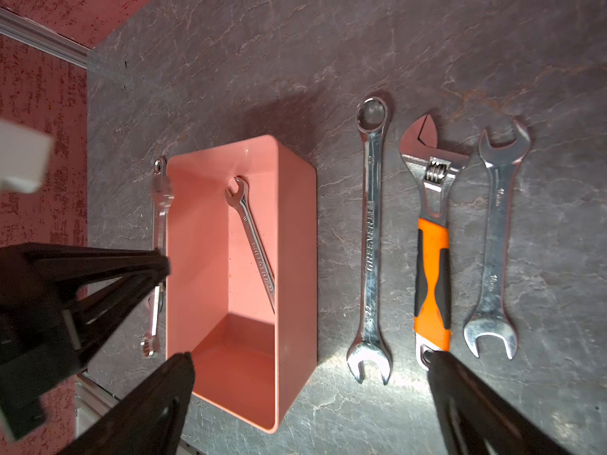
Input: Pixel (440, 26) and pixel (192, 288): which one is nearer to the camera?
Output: pixel (440, 26)
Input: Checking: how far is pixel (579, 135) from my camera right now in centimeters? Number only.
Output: 18.0
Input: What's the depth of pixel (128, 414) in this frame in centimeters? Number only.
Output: 6.7
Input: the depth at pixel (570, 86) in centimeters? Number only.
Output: 18.2
